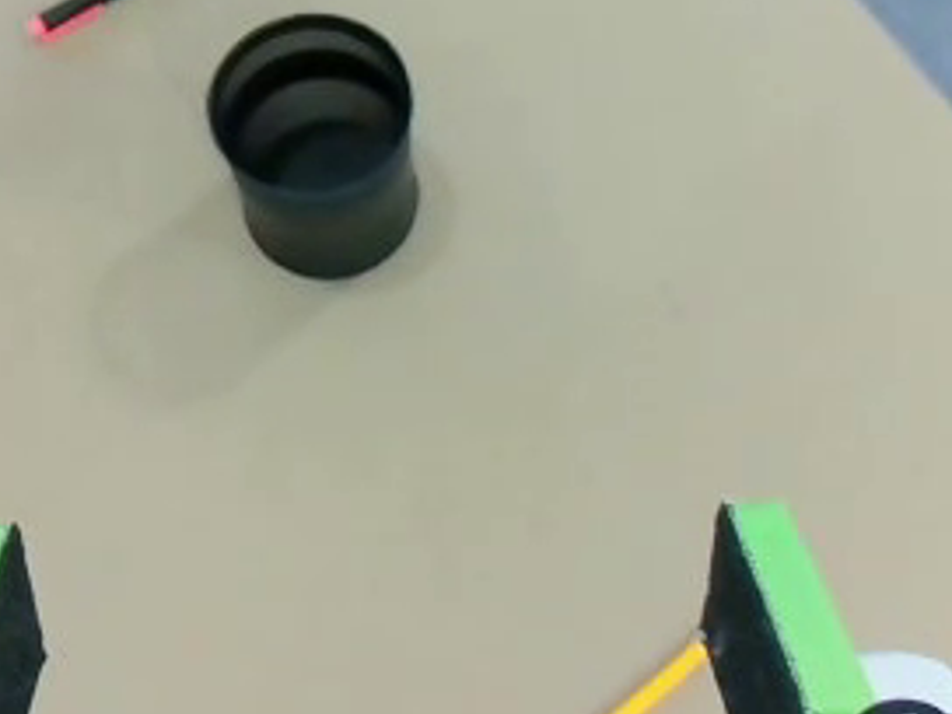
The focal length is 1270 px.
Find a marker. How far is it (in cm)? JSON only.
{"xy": [75, 12], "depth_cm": 64.0}
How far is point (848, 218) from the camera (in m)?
0.572
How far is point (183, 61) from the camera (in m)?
0.630
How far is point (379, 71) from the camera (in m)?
0.527
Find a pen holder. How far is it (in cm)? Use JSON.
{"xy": [316, 92], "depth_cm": 55.7}
